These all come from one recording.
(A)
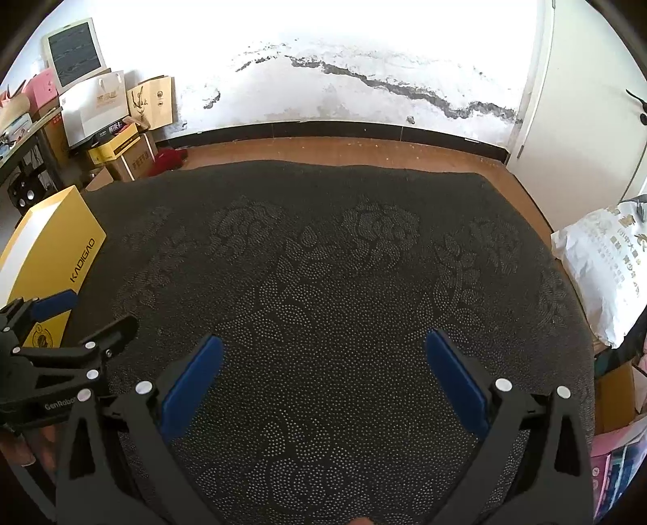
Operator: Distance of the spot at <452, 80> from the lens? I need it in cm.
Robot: around 100.3 cm
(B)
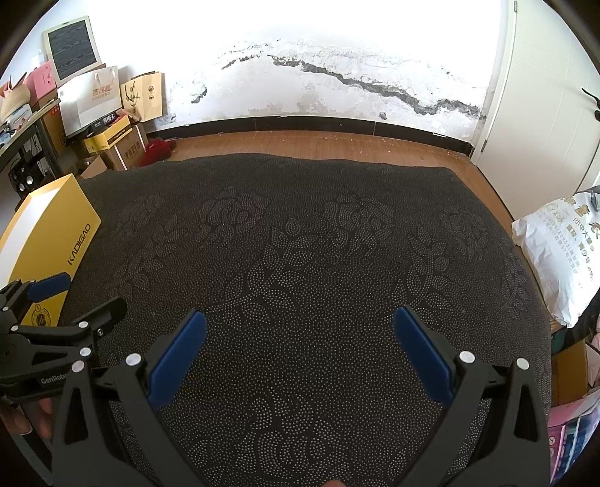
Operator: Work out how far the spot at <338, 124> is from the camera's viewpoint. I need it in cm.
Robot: around 134.7 cm
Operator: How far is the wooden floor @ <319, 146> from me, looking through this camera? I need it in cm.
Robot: around 126.4 cm
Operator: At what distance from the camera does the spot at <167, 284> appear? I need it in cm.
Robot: around 21.7 cm
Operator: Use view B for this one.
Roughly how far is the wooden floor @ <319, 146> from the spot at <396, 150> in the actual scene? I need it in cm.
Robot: around 49.9 cm
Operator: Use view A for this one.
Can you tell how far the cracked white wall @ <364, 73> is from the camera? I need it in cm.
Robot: around 105.6 cm
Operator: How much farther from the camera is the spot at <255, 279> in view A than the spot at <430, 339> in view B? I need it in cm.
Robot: 16.1 cm
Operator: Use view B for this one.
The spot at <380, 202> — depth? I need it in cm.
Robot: around 29.7 cm
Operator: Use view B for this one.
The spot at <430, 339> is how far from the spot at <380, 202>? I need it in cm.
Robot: around 25.0 cm
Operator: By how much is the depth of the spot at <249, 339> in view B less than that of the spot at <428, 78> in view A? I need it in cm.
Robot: 83.6 cm
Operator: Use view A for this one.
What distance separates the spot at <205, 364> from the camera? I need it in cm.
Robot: around 8.8 cm
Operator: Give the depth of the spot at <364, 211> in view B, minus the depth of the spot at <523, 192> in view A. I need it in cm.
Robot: -85.7 cm
